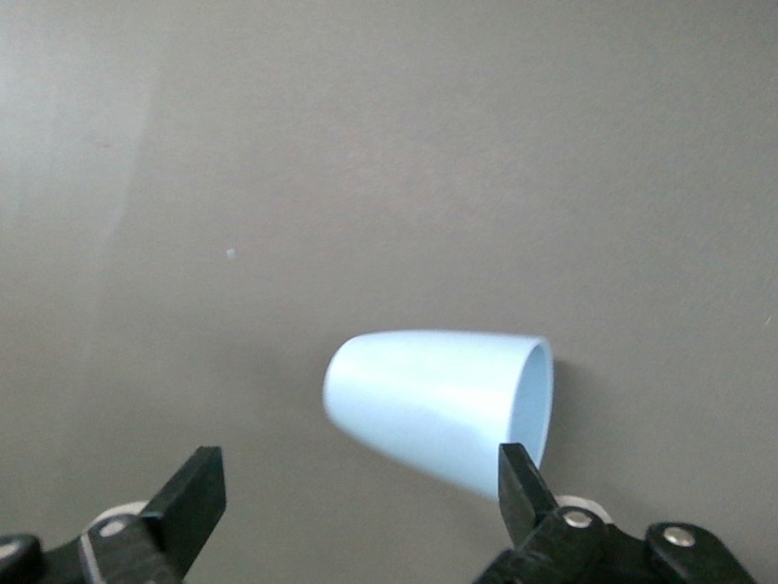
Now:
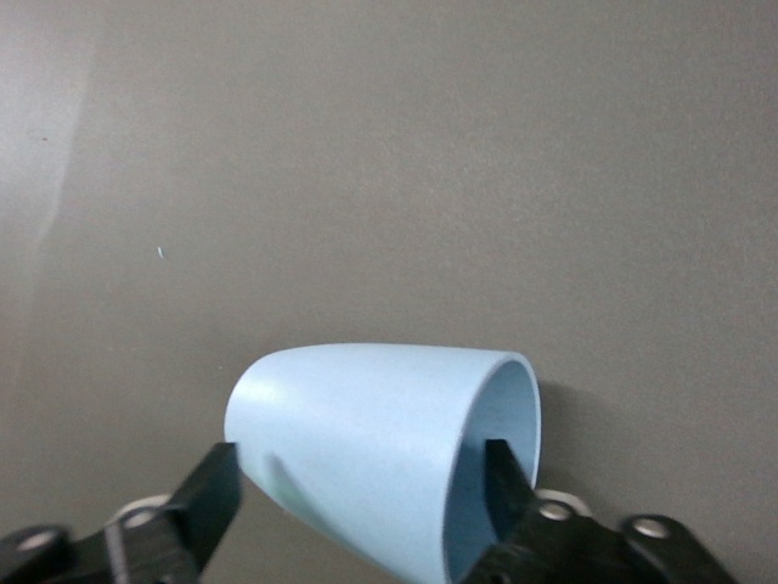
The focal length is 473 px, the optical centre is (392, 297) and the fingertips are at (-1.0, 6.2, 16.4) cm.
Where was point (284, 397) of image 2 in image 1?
[374, 375]
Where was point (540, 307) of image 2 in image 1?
[556, 296]
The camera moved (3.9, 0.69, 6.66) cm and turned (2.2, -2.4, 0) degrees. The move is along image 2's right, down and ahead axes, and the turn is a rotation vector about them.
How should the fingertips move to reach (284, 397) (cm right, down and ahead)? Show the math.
Same point in image 1: (374, 375)
Lens distortion: small
Corrected for the turn = (374, 375) rotated by (-2.2, 2.4, 0) degrees = (394, 394)
Parallax in x = 394 - 284 = 110 px
Pixels from centre = 394 - 392 = 2 px
Depth = (focal length * move right - pixels from centre * move ahead) / parallax = (473 * 3.9 - 2 * 6.66) / 110 = (1844.7 - 13.32) / 110 = 1831.38 / 110 = 16.6 cm
Right of the camera = (x - centre x) * depth / focal length = (284 - 392) * 16.6 / 473 = -3.8 cm
Down from the camera = (y - centre y) * depth / focal length = (397 - 297) * 16.6 / 473 = 3.5 cm
Offset = (right, down, depth) - fingertips = (-3.8, 3.5, 16.6) - (-1.0, 6.2, 16.4) = (-2.8, -2.7, 0.2) cm
Between the fingers? no
